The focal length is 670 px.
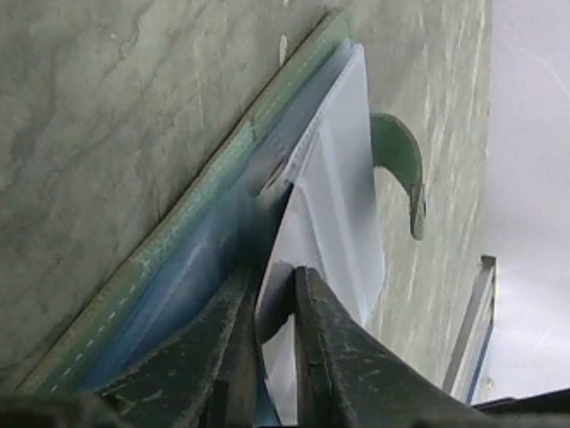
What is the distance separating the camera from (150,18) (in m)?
0.112

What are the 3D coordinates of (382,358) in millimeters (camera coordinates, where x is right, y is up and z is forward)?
(14, -21, 97)

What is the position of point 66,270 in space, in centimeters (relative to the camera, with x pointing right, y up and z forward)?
(-3.4, -0.9, 10.3)

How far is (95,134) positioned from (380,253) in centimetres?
13.9

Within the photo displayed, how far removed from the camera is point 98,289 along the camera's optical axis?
0.366ft

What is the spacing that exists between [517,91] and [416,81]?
0.804ft

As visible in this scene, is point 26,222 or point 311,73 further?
point 311,73

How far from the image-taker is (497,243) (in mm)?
582

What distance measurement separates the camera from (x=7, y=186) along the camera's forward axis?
90 millimetres

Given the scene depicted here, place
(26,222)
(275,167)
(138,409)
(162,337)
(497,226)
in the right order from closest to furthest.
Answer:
(138,409) < (26,222) < (162,337) < (275,167) < (497,226)

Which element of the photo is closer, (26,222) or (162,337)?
(26,222)

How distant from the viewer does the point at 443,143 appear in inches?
13.32

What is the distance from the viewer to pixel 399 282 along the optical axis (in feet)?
0.965

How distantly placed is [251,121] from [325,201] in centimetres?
3.8

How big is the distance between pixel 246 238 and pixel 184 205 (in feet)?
0.068

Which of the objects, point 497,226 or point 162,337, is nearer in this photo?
point 162,337

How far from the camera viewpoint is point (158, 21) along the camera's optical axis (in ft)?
0.375

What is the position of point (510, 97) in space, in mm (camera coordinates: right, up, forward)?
(165, 85, 489)

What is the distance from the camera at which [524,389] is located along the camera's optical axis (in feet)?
2.232

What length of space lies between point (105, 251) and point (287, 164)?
54mm

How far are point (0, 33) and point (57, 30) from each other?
0.010 metres

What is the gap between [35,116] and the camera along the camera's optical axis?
0.093 m

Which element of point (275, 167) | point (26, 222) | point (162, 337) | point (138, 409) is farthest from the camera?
point (275, 167)
